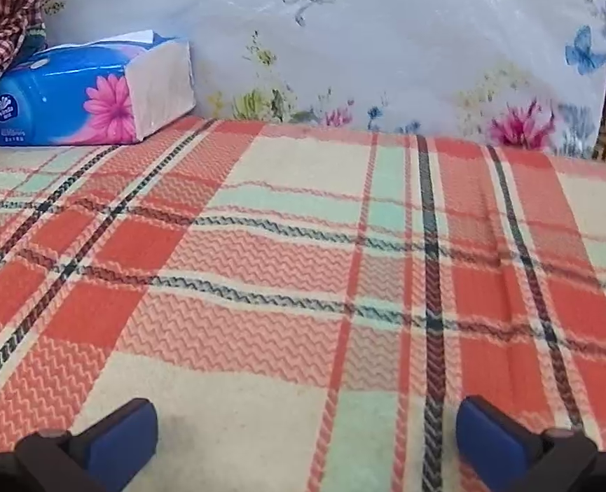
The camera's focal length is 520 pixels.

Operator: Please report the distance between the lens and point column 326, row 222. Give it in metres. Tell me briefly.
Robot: Point column 326, row 222 sits about 0.249 m away.
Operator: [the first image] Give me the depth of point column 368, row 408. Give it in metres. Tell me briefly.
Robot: Roughly 0.155 m.
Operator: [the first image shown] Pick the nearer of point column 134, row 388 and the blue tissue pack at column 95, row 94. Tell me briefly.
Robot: The closer one is point column 134, row 388.
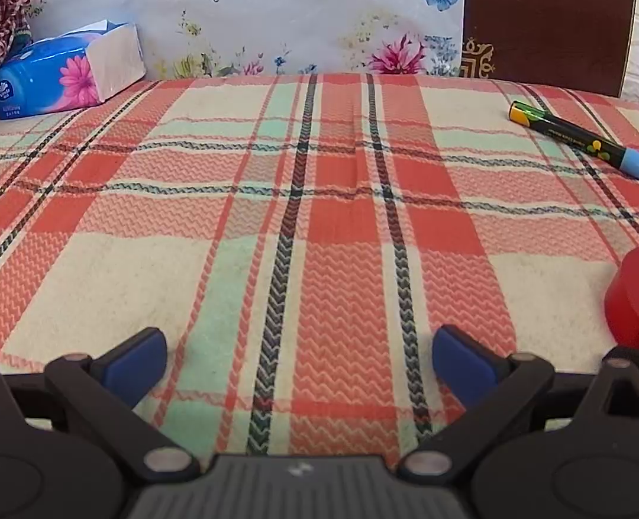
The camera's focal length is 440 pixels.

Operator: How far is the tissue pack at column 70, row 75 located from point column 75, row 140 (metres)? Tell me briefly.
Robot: Close to 0.093 m.
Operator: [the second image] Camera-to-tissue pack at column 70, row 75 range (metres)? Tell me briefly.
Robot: 0.315 m or so.
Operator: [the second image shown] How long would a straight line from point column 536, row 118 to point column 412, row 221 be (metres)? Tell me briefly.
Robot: Straight line: 0.168 m.
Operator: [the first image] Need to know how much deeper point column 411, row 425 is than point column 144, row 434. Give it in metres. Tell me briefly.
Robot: 0.024 m, approximately.
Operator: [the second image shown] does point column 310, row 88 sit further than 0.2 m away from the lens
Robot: Yep.
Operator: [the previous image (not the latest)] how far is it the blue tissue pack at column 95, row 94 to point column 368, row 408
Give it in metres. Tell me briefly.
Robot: That's roughly 0.269 m.
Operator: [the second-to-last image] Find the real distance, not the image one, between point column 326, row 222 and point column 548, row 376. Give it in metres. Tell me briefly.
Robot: 0.125 m or so.
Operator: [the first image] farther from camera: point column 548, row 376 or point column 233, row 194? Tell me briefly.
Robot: It's point column 233, row 194.
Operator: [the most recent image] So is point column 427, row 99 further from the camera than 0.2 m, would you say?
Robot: Yep.
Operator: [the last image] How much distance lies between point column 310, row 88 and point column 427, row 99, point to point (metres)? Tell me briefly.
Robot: Around 0.098 m, point to point.
